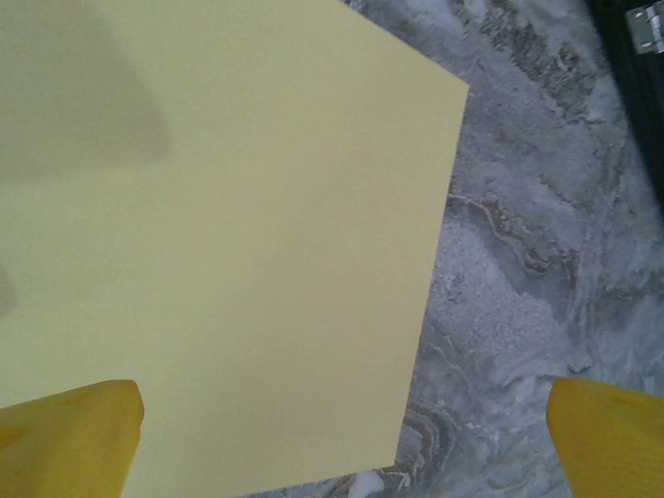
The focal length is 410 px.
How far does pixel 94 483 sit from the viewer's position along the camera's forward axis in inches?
3.08

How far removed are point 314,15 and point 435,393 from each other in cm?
18.2

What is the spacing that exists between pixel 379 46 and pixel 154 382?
0.15 metres

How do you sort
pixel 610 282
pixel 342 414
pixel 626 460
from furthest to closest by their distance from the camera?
pixel 610 282
pixel 342 414
pixel 626 460

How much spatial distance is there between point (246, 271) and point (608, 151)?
0.28m

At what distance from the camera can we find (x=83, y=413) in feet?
0.25

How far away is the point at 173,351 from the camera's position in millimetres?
133

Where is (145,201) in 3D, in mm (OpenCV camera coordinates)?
(-58, -15, 123)

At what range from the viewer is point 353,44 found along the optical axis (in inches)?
6.23

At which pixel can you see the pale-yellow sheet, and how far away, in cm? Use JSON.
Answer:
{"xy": [228, 238], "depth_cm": 13.9}

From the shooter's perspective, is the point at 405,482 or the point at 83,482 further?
the point at 405,482

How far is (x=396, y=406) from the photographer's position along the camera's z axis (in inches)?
7.71

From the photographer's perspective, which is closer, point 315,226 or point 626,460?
point 626,460

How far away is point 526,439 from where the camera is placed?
272mm

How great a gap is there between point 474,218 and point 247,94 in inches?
5.21

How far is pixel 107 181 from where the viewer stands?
0.12 m

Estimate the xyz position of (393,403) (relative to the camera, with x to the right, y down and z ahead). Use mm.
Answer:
(27, 73, 194)

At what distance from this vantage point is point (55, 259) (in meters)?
0.11
